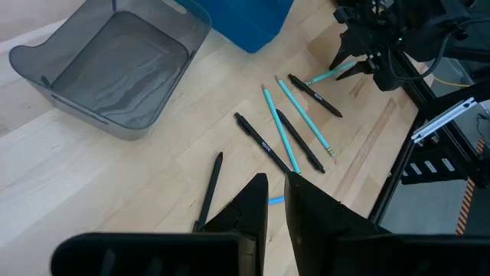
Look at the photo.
> Please check if the fingers are aligned to the black pen at x=242, y=122 within 2 cm.
A. No
B. Yes
A
> fingers to the light blue pencil at x=266, y=90 how far
A. 143.4 cm
B. 290.4 cm
C. 35.0 cm
D. 70.9 cm
C
> State the lateral offset of the grey bin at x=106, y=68 with respect to the gripper tips.
A. right: 20.4 cm
B. left: 20.4 cm
B
> which way in the cam pic up or down so the jaws face the grey bin
A. up
B. down
A
> Give the depth of the grey bin relative to the camera.
A. 59.7 cm
B. 106.5 cm
C. 33.5 cm
C
